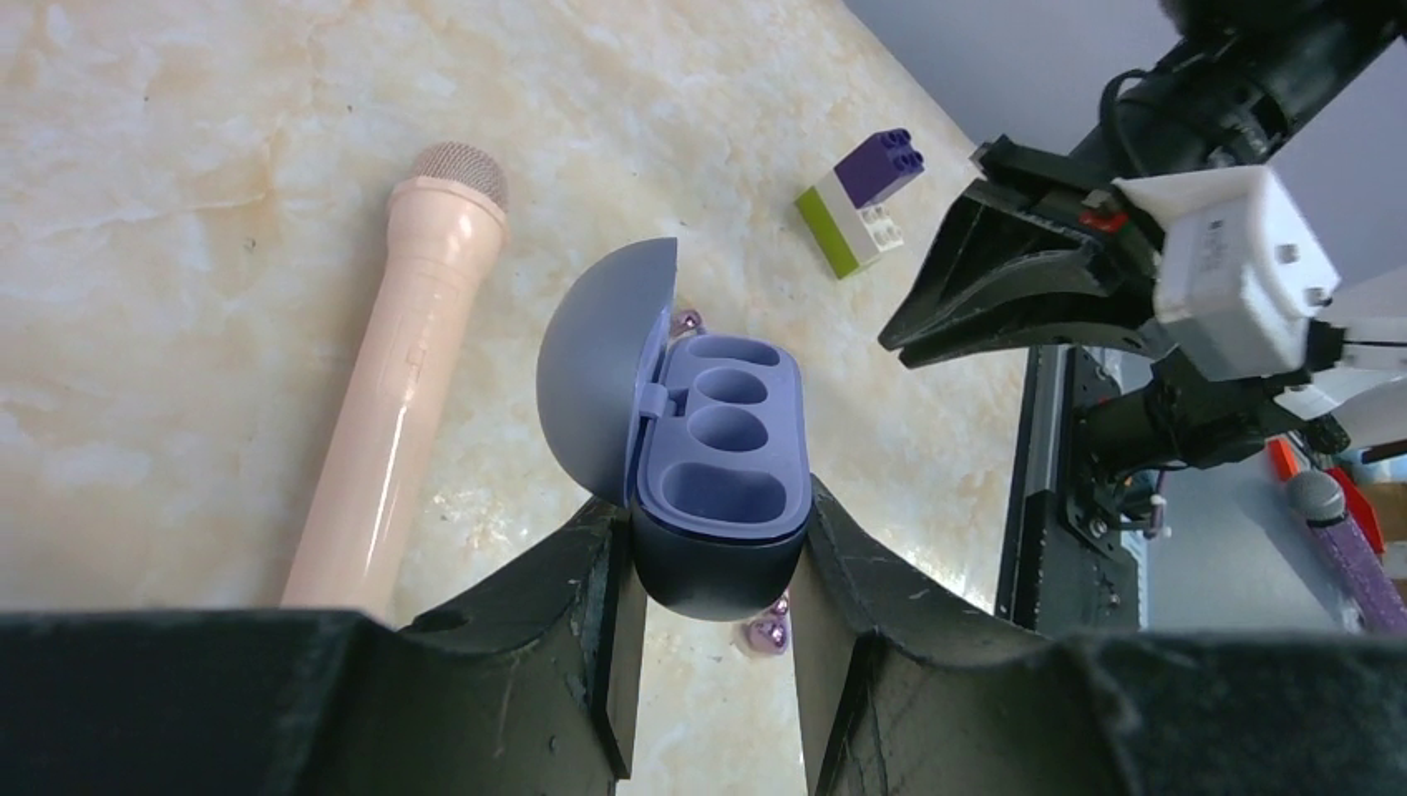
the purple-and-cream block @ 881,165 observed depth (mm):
444
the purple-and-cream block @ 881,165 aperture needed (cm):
5
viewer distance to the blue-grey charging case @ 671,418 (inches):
5
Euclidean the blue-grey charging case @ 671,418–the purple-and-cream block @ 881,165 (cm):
37
